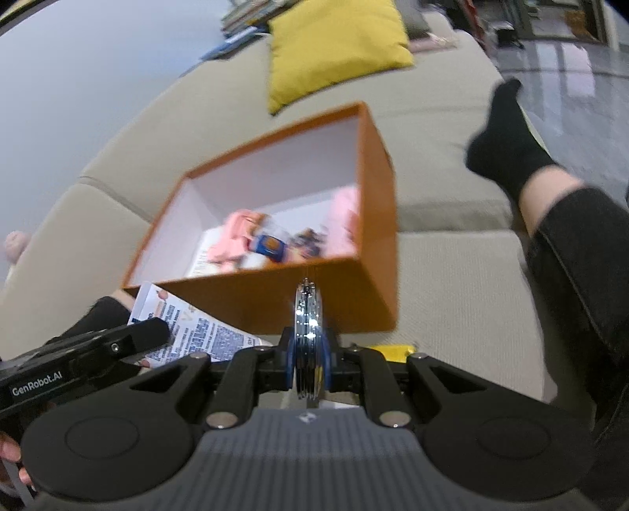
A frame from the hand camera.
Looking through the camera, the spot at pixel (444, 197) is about 32.2 centimeters away.
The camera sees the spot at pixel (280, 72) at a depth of 73.3 centimeters.
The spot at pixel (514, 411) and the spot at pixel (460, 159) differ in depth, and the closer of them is the spot at pixel (514, 411).
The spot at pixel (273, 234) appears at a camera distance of 33.7 centimeters.
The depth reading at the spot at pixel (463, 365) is 21.0 centimeters.
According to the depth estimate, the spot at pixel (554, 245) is 17.6 centimeters from the camera.
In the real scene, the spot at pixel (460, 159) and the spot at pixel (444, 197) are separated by 7.7 centimeters, point to point.
